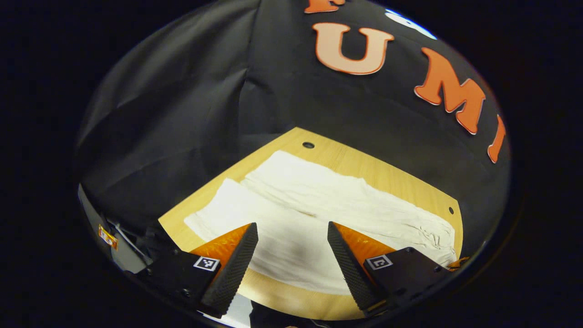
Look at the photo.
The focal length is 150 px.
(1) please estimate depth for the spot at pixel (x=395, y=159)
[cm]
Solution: It's roughly 57.2cm from the lens.
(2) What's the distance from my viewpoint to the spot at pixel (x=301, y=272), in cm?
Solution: Roughly 23.3cm from the viewpoint.
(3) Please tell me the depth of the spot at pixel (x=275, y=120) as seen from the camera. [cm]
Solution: It's about 73.2cm away.
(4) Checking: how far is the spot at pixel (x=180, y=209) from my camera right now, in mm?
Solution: Maybe 299mm.
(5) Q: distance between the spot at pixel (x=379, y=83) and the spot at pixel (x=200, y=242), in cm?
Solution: approx 78.9cm
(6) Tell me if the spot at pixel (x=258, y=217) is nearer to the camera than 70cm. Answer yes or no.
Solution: yes
